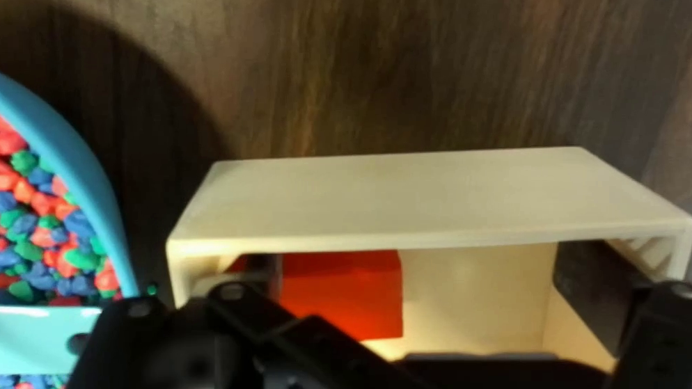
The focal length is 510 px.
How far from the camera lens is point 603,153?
187mm

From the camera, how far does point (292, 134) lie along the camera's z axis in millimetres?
179

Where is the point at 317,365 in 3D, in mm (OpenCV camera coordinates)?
(-5, 29, 85)

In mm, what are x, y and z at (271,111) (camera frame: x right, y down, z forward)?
(-26, -29, 175)

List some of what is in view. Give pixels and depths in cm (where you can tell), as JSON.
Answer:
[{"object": "cream tray", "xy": [431, 200], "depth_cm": 14.6}, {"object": "worktop", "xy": [362, 61], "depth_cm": 17.0}, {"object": "blue bowl", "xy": [62, 130]}, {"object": "orange block", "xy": [354, 290], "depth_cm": 16.6}]

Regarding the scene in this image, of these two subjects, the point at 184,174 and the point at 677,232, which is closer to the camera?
the point at 677,232

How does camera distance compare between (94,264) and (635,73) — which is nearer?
(94,264)

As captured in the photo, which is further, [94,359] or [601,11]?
[601,11]

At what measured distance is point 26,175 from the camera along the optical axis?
0.430 ft

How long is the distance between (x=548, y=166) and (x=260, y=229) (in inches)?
3.80

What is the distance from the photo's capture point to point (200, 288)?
12.2 cm

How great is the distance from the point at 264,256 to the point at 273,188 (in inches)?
1.19

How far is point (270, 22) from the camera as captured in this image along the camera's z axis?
6.41 inches

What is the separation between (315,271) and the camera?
0.543 feet

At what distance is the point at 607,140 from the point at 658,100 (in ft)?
0.066

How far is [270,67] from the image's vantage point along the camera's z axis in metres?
0.169

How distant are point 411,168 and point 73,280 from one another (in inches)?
4.23

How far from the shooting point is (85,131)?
0.571ft
